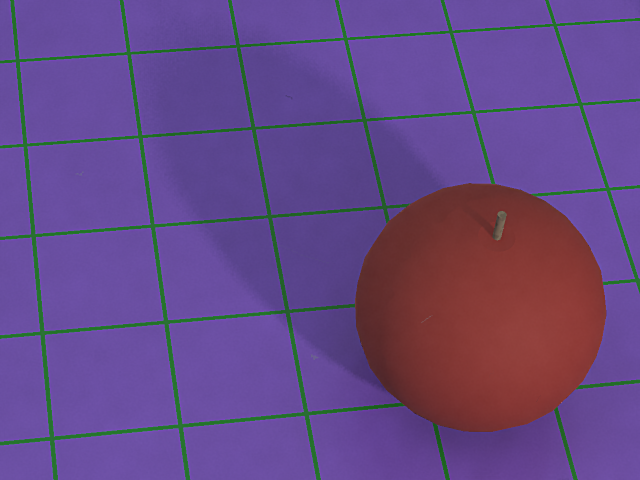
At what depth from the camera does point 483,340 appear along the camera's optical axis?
1.760 ft

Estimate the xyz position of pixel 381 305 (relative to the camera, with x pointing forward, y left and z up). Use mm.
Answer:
(551, -18, -19)

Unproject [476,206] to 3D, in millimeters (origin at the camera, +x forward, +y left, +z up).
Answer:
(553, -45, 10)

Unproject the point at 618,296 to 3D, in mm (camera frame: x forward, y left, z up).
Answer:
(622, -96, -18)

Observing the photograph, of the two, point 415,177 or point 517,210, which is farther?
point 415,177

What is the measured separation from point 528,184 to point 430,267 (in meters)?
0.115

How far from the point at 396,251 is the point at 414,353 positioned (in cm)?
3.0

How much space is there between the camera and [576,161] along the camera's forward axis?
2.151 feet

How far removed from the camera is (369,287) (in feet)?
1.826

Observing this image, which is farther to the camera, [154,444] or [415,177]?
[415,177]

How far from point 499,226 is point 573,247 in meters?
0.027

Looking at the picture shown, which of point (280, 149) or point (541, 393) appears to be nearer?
point (541, 393)

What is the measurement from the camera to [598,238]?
2.085 ft

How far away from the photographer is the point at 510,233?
54.6 centimetres

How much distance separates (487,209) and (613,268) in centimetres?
9.1

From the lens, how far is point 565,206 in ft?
2.110

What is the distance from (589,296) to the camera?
0.550 meters

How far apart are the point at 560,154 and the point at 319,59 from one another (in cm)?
9.1

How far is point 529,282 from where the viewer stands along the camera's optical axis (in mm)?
539

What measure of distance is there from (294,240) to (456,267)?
0.098 m

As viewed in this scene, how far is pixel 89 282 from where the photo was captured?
0.609m
